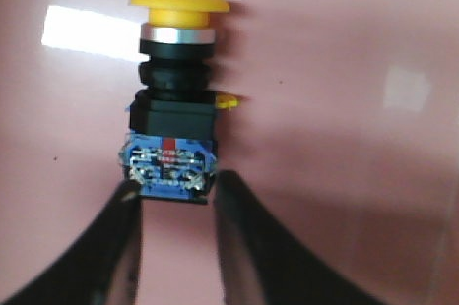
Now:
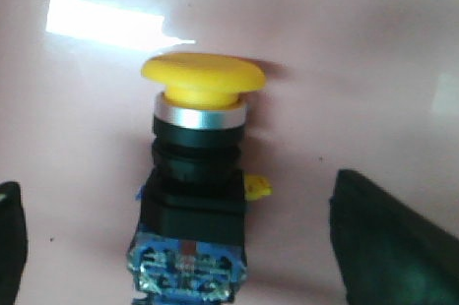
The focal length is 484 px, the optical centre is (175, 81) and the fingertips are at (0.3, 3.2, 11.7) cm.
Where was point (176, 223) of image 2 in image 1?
[158, 124]
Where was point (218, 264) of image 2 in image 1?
[193, 157]
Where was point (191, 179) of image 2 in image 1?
[170, 86]
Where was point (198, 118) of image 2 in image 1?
[175, 34]
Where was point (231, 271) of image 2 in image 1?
[205, 162]
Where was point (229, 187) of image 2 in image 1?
[201, 95]
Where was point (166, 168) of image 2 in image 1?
[150, 79]
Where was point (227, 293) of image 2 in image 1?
[201, 182]
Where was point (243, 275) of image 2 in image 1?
[214, 166]
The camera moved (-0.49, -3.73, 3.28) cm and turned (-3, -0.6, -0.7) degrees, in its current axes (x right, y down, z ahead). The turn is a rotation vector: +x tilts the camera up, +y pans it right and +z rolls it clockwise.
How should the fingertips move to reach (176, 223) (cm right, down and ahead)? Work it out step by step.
Match in image 1: (158, 124)
Lens distortion: small
Without the rotation = (158, 124) rotated by (3, 0.6, 0.7) degrees = (163, 98)
Parallax in y = 98 - 223 = -125 px
Pixels from centre = 98 - 81 = 17 px
Depth = (focal length * move down - pixels from centre * move ahead) / parallax = (484 * (-3.73) - 17 * 3.28) / (-125) = (-1805.32 - 55.76) / (-125) = -1861.08 / (-125) = 14.9 cm
Right of the camera = (x - centre x) * depth / focal length = (176 - 175) * 14.9 / 484 = 0.0 cm
Down from the camera = (y - centre y) * depth / focal length = (223 - 81) * 14.9 / 484 = 4.4 cm
Offset = (right, down, depth) - fingertips = (0.0, 4.4, 14.9) - (0.3, 3.2, 11.7) = (-0.3, 1.2, 3.2) cm
If I closed now, would that point be between the fingertips? no
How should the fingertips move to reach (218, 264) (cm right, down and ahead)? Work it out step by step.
Match in image 1: (193, 157)
Lens distortion: small
Without the rotation = (193, 157) rotated by (3, 0.6, 0.7) degrees = (197, 131)
Parallax in y = 131 - 264 = -133 px
Pixels from centre = 131 - 81 = 50 px
Depth = (focal length * move down - pixels from centre * move ahead) / parallax = (484 * (-3.73) - 50 * 3.28) / (-133) = (-1805.32 - 164) / (-133) = -1969.32 / (-133) = 14.8 cm
Right of the camera = (x - centre x) * depth / focal length = (218 - 175) * 14.8 / 484 = 1.3 cm
Down from the camera = (y - centre y) * depth / focal length = (264 - 81) * 14.8 / 484 = 5.6 cm
Offset = (right, down, depth) - fingertips = (1.3, 5.6, 14.8) - (0.3, 3.2, 11.7) = (1.0, 2.4, 3.1) cm
If I closed now, would that point be between the fingertips? no
